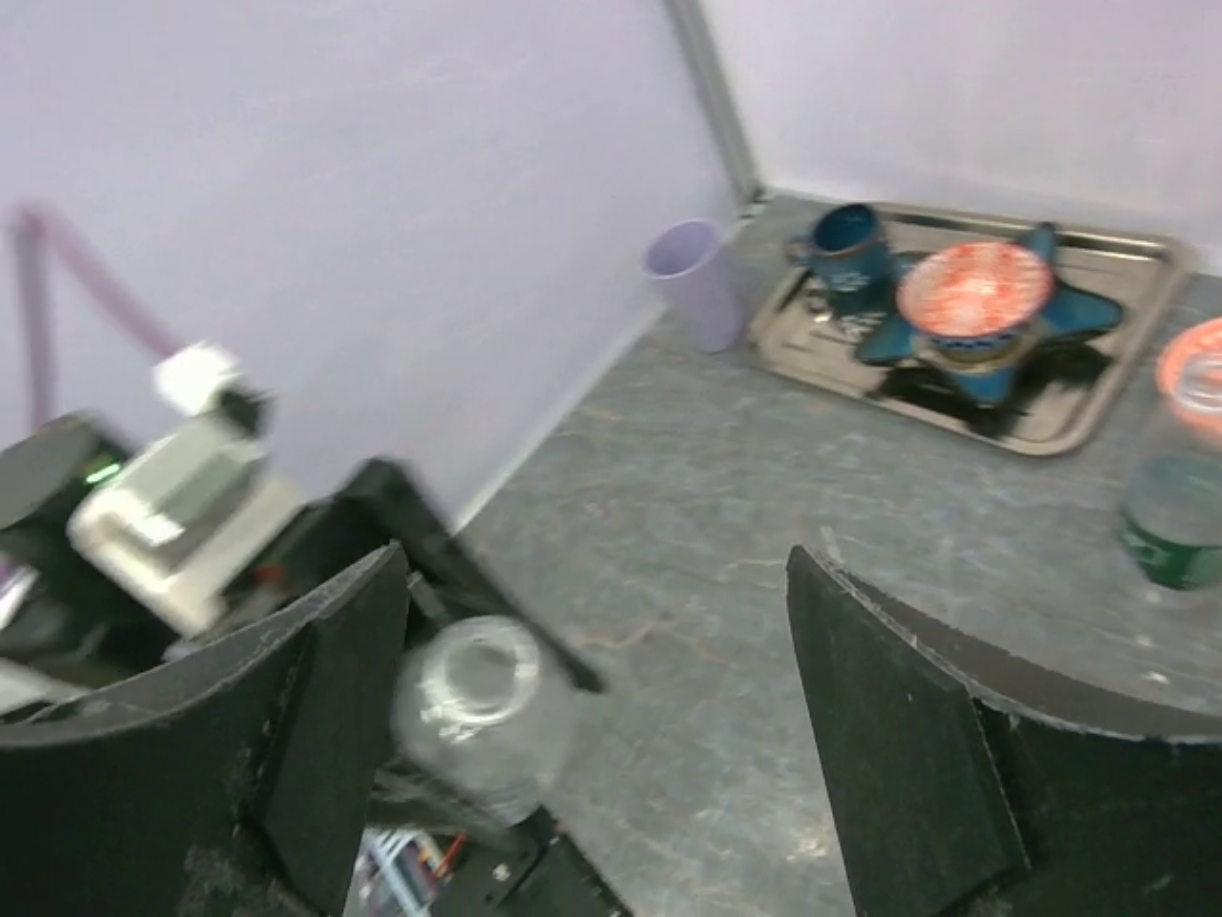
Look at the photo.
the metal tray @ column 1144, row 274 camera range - 65.4 cm
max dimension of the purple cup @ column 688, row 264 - 14.1 cm
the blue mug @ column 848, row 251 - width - 8.3 cm
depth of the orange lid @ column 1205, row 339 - 54.8 cm
